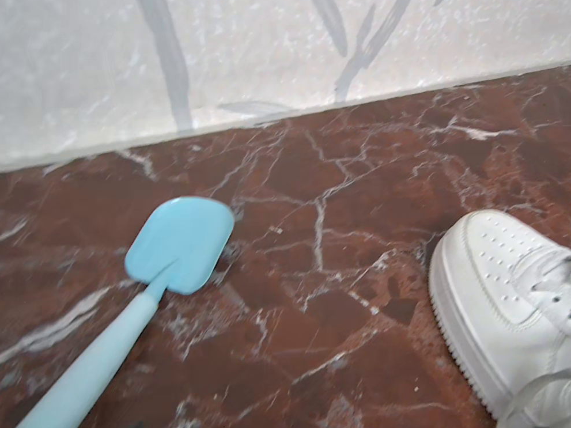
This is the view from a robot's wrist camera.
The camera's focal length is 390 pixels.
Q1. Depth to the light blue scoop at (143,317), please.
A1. Around 0.286m.

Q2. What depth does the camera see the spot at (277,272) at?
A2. Around 0.322m.

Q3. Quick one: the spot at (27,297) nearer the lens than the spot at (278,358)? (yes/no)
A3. No.

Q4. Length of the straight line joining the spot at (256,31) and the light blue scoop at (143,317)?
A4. Around 0.312m.

